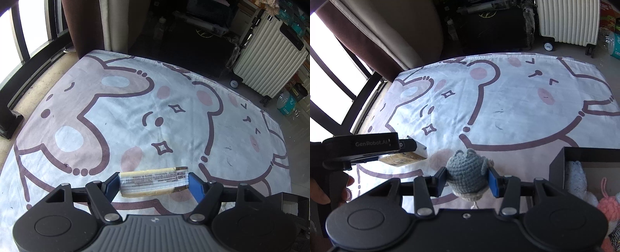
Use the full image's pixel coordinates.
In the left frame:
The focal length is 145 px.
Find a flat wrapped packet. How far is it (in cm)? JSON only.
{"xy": [154, 181], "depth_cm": 14.0}
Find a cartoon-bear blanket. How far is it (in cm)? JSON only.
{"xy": [135, 108], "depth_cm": 27.8}
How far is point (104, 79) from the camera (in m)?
0.305
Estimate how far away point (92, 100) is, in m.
0.271
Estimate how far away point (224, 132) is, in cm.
29.8
